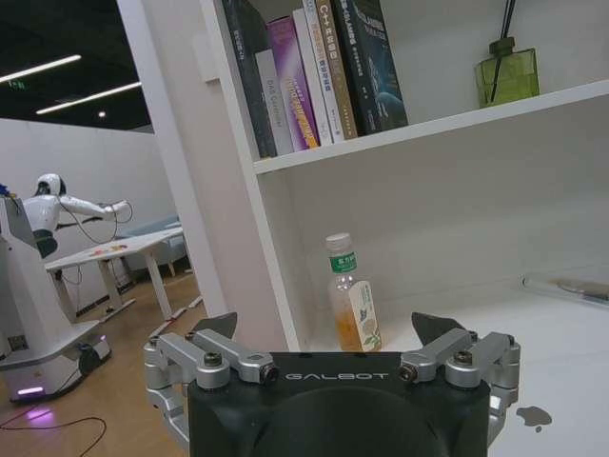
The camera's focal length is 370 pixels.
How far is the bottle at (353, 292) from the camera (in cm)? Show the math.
Physical size ~ 6.6 cm
Edge pixels: (329, 297), (370, 289)
Size in pixels = sqrt((370 - 329)**2 + (297 - 289)**2) = 42 px
Depth = focal length * physical size / size in pixels = 370 * 6.6 / 42 = 58.1 cm
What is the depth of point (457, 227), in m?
0.755
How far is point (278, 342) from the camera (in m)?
0.859
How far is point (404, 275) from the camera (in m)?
0.789
